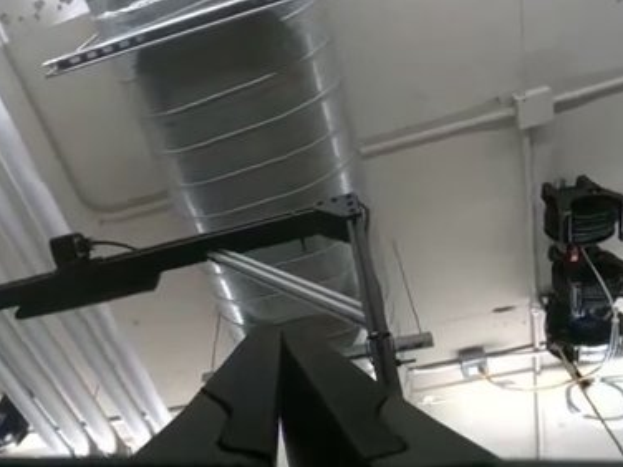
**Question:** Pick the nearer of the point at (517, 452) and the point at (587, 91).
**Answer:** the point at (587, 91)

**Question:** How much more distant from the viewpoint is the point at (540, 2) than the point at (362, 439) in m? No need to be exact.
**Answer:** 1.8 m

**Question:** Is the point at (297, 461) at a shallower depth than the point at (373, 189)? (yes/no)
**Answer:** yes

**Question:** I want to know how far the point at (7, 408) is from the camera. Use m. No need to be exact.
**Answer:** 2.3 m

